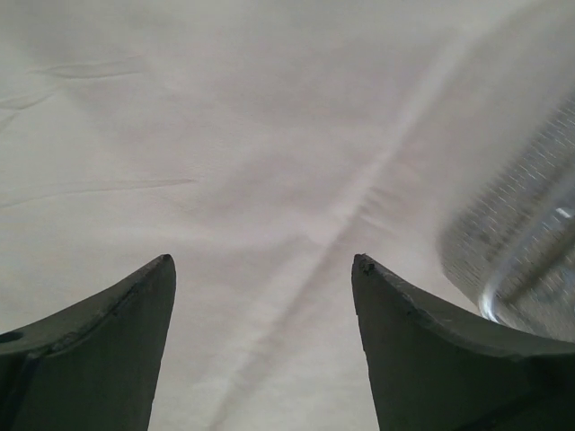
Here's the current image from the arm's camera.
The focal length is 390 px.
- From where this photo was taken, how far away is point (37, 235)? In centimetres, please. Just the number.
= 24.3
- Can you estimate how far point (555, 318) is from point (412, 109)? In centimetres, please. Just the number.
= 21.5
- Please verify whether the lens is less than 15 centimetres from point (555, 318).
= No
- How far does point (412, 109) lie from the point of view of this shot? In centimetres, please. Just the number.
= 26.3
